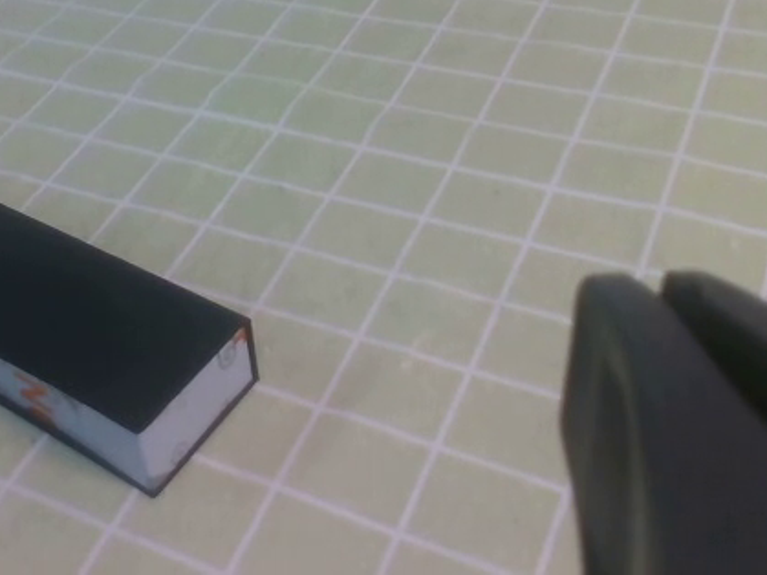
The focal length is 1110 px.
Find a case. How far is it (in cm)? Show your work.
Pixel: (55, 328)
Opposite edges: (6, 404), (99, 249)
Size in pixels = √((99 − 6)² + (404 − 249)²) = 181 px
True size ≈ 7.0 cm
Distance from the camera = focal length × true size ÷ size in pixels = 1110 × 7.0 ÷ 181 = 42.9 cm
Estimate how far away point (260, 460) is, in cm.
41.7
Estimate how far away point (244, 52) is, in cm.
64.8
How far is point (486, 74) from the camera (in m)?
0.603
